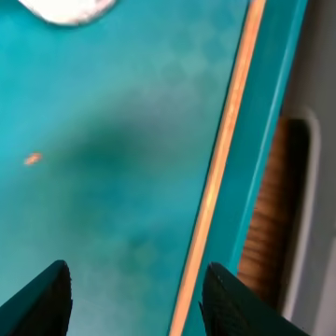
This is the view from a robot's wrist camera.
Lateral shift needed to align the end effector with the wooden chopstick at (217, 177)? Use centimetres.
Right 4.4 centimetres.

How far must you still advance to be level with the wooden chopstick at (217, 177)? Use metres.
About 0.074 metres.

